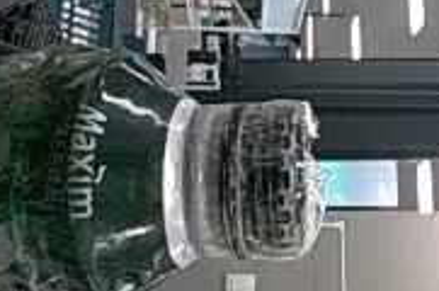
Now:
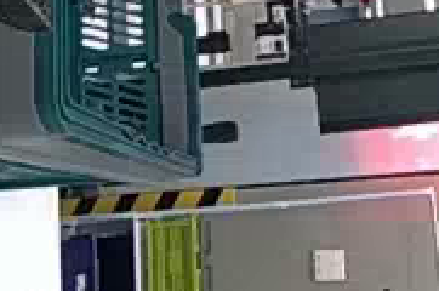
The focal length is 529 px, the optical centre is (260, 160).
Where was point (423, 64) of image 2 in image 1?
[342, 106]
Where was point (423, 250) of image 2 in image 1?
[329, 281]
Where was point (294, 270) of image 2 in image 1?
out of view
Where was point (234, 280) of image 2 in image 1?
out of view
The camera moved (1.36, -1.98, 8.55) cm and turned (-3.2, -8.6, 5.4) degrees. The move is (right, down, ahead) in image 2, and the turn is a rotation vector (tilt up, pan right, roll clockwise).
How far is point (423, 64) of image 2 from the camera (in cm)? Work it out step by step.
Same point in image 1: (342, 106)
Lens distortion: small
Corrected for the turn = (342, 106) rotated by (3.2, 8.6, -5.4) degrees = (420, 62)
Parallax in x = 420 - 423 = -3 px, too small to triangulate
Depth ~ 147.5 cm
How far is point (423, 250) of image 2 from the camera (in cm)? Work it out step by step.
Same point in image 1: (329, 281)
Lens distortion: small
Corrected for the turn = (329, 281) rotated by (3.2, 8.6, -5.4) degrees = (421, 243)
Parallax in y = 243 - 250 = -7 px, too small to triangulate
Depth ~ 213.6 cm
